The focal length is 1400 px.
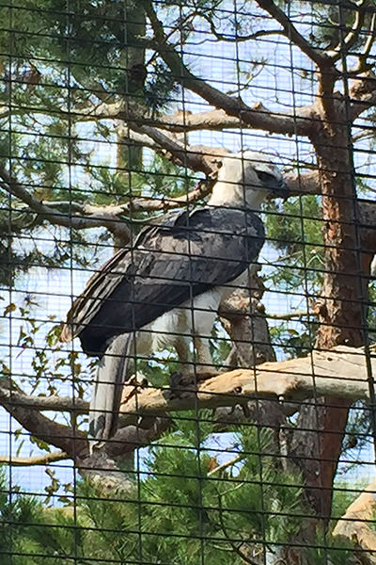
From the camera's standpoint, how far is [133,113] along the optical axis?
4445mm

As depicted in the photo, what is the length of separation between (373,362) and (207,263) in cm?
120

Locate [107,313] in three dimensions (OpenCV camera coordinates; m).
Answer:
(-0.22, 0.08, 3.87)

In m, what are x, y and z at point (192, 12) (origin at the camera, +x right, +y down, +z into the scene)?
(0.01, -0.80, 4.17)

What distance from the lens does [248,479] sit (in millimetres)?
2979

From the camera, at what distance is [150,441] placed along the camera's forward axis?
163 inches

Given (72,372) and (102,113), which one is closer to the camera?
(72,372)

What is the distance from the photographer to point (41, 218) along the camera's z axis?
179 inches

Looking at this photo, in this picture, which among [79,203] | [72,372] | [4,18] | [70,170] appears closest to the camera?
[70,170]

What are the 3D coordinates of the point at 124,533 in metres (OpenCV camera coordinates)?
(-0.14, 0.55, 3.07)

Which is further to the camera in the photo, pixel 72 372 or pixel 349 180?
pixel 349 180

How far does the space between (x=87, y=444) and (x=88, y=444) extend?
2.5 inches

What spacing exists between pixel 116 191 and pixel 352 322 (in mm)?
1022

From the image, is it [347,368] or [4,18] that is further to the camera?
[4,18]

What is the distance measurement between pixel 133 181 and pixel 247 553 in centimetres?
193

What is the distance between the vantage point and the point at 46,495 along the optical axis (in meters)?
2.89

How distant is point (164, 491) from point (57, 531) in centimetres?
25

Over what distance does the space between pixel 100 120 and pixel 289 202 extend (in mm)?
1016

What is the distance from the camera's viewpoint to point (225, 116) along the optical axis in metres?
4.90

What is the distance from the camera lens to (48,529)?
2988 mm

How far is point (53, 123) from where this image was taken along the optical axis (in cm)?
495

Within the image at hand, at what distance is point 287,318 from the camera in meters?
4.54

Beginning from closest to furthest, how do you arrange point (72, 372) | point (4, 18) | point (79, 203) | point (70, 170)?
point (70, 170)
point (72, 372)
point (4, 18)
point (79, 203)
